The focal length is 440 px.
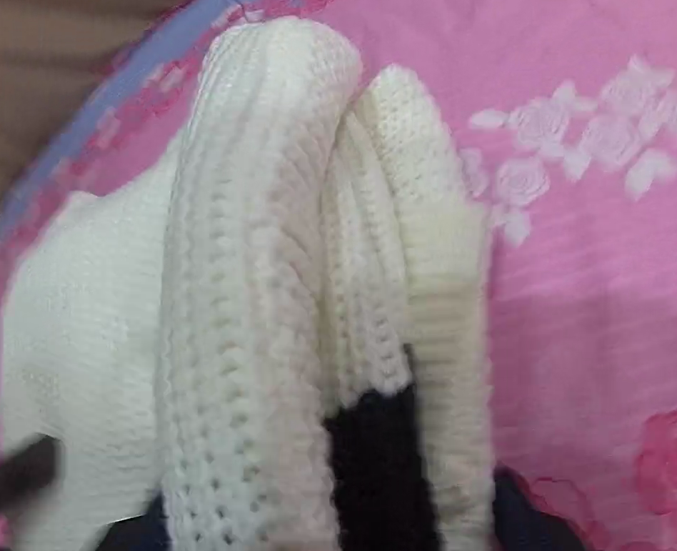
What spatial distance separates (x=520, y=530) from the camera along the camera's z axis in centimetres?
7.6

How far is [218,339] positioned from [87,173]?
432 millimetres

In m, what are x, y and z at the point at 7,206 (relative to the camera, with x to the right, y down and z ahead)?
(-0.625, -0.167, 0.665)

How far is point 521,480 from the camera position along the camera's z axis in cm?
10.3

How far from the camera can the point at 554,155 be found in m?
0.14

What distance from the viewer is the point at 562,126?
146mm

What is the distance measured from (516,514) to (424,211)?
8.2cm

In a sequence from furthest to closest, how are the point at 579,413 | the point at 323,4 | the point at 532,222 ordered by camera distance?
the point at 323,4, the point at 532,222, the point at 579,413

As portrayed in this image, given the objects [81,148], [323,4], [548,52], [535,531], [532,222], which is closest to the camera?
[535,531]

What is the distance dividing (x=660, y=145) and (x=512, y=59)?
0.260ft

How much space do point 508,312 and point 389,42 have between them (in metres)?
0.17

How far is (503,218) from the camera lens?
0.14m

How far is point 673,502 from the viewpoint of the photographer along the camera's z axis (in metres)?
0.08

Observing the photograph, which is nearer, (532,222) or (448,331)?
(448,331)

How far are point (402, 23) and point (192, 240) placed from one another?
0.684ft

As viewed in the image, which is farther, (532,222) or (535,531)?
(532,222)

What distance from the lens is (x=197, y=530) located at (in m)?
0.06

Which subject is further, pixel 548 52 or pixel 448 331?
pixel 548 52

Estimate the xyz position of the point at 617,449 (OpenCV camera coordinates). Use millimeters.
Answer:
(76, 43, 94)

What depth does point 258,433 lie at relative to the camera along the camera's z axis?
0.231 ft

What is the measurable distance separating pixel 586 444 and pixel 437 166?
9.1 centimetres

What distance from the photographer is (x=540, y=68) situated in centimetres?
16.3

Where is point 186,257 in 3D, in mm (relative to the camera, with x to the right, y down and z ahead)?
(-31, -4, 88)
